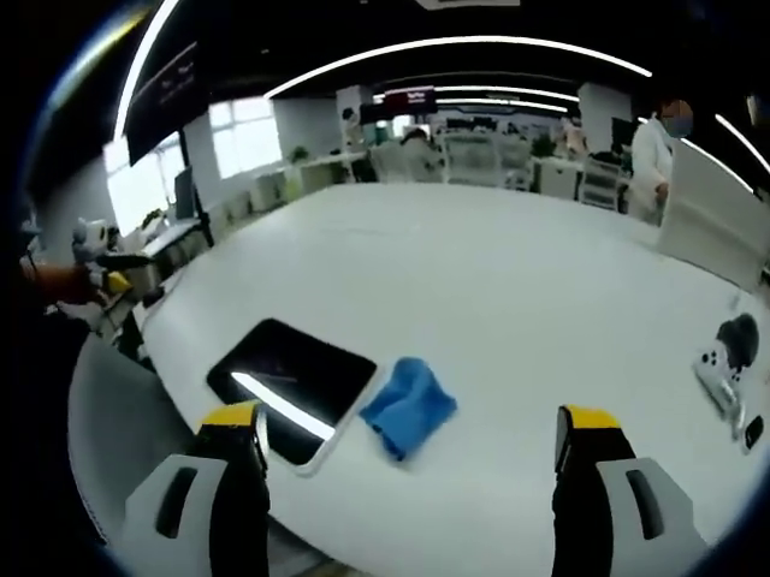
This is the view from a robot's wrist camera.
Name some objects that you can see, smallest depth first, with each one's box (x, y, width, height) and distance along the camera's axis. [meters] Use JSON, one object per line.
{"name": "blue cloth", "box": [360, 357, 97, 105], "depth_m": 0.232}
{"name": "black tablet", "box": [207, 319, 168, 147], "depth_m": 0.281}
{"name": "white office chair", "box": [443, 132, 59, 54], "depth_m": 1.738}
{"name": "white office chair", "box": [497, 135, 36, 56], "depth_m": 2.080}
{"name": "white office chair", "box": [371, 141, 40, 42], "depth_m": 2.318}
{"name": "green potted plant", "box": [531, 135, 25, 22], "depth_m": 2.509}
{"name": "white office chair", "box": [207, 202, 24, 40], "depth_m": 3.912}
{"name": "green potted plant", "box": [289, 145, 21, 20], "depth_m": 4.044}
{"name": "white office chair", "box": [227, 190, 24, 35], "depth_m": 4.244}
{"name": "white office chair", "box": [250, 172, 36, 42], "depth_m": 4.325}

